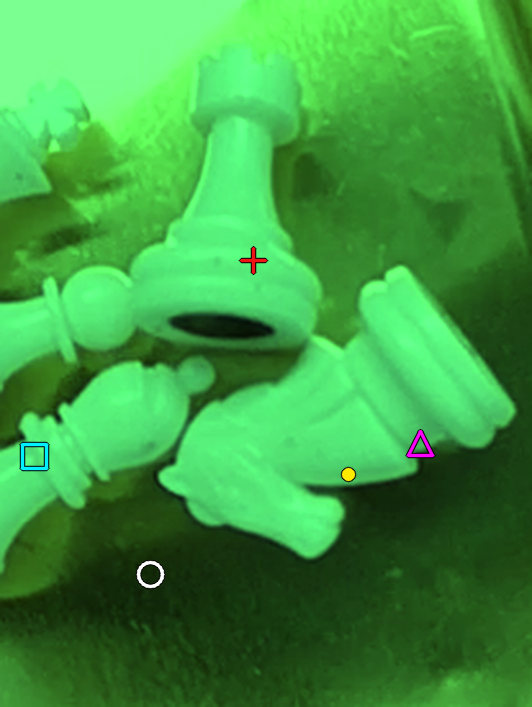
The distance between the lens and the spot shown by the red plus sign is 7.7 centimetres.
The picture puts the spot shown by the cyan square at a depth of 8.1 centimetres.
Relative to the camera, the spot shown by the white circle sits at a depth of 8.9 centimetres.
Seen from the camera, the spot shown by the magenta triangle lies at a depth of 7.7 centimetres.
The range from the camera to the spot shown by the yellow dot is 7.8 centimetres.
